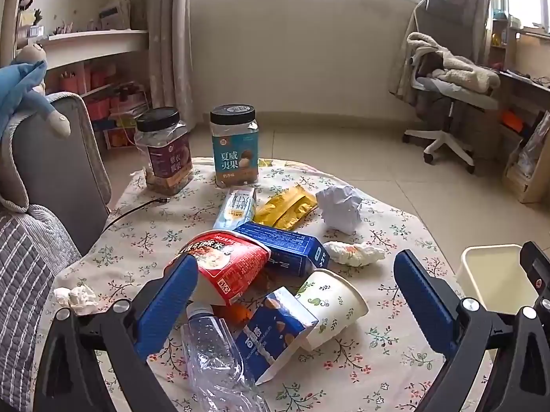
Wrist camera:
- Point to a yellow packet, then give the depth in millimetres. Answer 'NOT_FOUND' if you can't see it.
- [289, 206], 420mm
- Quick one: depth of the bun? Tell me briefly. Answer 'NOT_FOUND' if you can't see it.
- NOT_FOUND
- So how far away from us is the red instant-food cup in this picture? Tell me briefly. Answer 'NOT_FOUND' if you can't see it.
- The camera is separated from the red instant-food cup by 249mm.
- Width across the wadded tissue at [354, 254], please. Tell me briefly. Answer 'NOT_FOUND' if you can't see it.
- The width of the wadded tissue at [354, 254] is 35mm.
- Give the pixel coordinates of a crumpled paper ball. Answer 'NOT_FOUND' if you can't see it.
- [341, 208]
